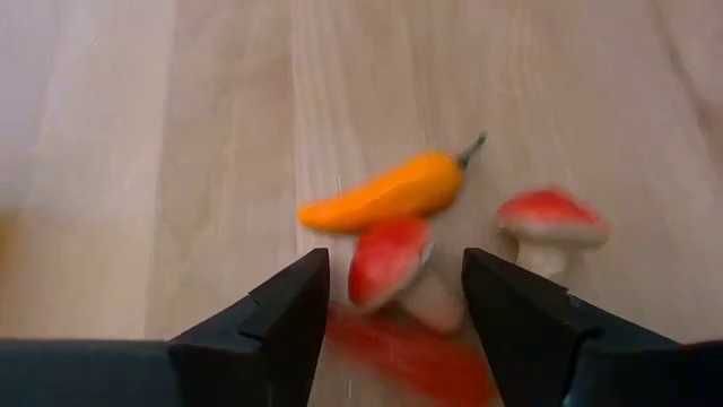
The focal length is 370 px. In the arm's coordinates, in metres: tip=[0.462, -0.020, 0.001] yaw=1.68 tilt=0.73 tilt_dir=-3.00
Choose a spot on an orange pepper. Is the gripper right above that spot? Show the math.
Orange pepper: pixel (389, 189)
Going straight down, the gripper lands at: (398, 270)
Offset right in the picture: about -0.003 m
Offset up in the picture: about 0.022 m
Picture right, in the arm's axes = (cos(yaw), sin(yaw)) = (cos(1.68), sin(1.68)) = (-0.109, 0.994)
Picture up, in the arm's axes = (-sin(yaw), cos(yaw)) = (-0.994, -0.109)
Move = offset right * picture right + offset up * picture up = -0.003 * (-0.109, 0.994) + 0.022 * (-0.994, -0.109) = (-0.022, -0.005) m
Goal = tip + move = (0.462, -0.020) + (-0.022, -0.005) = (0.440, -0.025) m
Length of the move = sqrt((-0.022)^2 + (-0.005)^2) = 0.023 m
Lined up (within 0.02 m)? 0.023 >= 0.02, so no
